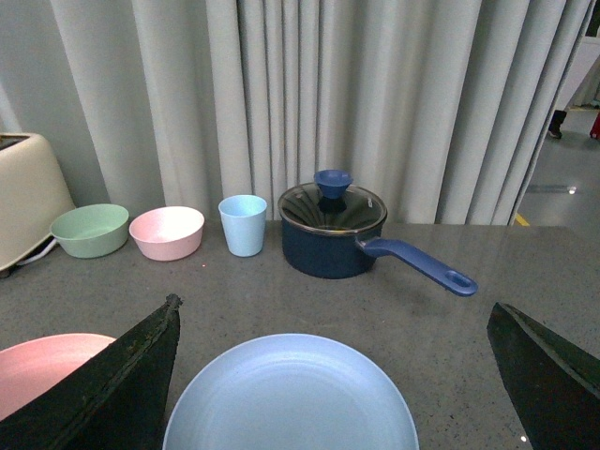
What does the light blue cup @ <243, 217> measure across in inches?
2.6 inches
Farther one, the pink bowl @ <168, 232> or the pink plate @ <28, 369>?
the pink bowl
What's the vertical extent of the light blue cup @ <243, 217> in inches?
3.3 inches
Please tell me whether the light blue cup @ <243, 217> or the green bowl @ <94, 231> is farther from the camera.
the green bowl
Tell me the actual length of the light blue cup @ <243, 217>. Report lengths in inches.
4.2 inches
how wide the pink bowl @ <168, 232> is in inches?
4.5 inches
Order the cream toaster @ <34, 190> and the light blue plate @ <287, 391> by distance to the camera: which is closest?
the light blue plate
